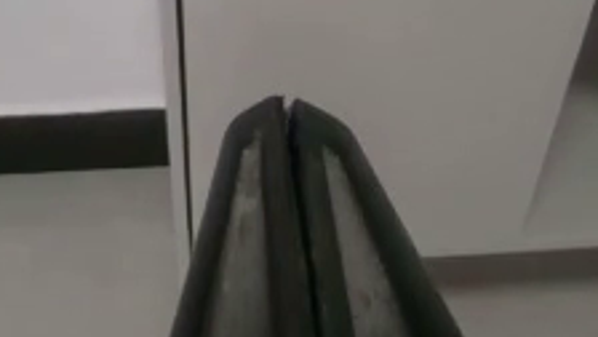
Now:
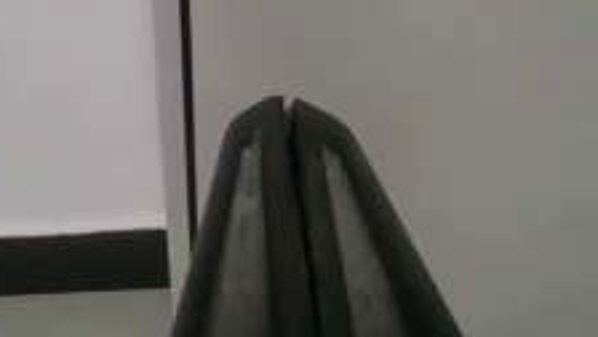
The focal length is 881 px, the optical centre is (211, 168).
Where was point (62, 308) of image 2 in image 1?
[75, 181]
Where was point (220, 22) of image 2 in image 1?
out of view
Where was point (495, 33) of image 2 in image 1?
out of view
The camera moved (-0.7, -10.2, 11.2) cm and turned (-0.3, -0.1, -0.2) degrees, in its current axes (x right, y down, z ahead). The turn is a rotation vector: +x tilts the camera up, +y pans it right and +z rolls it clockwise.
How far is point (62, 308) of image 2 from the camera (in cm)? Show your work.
Match in image 1: (75, 181)
Lens distortion: small
Corrected for the turn = (75, 181) rotated by (0.3, 0.1, 0.2) degrees = (77, 176)
Parallax in y = 176 - 308 = -132 px
Pixels from centre = 176 - 168 = 8 px
Depth = (focal length * move down - pixels from centre * move ahead) / parallax = (881 * (-10.2) - 8 * 11.2) / (-132) = (-8986.2 - 89.6) / (-132) = -9075.8 / (-132) = 68.8 cm
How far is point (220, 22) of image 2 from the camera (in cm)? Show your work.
Match in image 1: out of view, so can't triangulate
Depth by eye ≈ 25.1 cm
